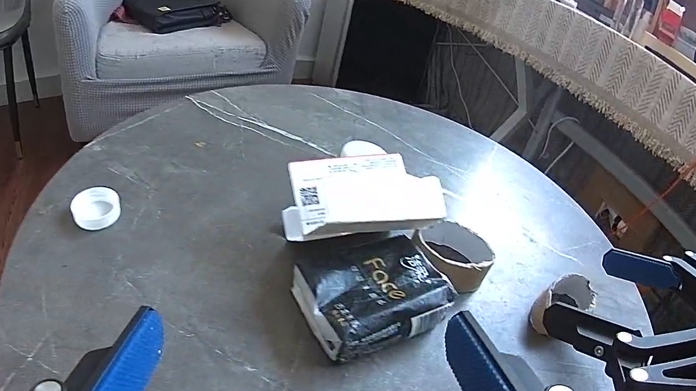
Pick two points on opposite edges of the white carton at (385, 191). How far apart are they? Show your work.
True span ≈ 8.3 cm
Opposite edges: (295, 201), (440, 186)
Span in the image = sqrt((440 - 295)^2 + (201 - 186)^2) = 146 px
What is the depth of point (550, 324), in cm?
15.3
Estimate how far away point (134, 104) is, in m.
0.955
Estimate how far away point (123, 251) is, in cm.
20.4
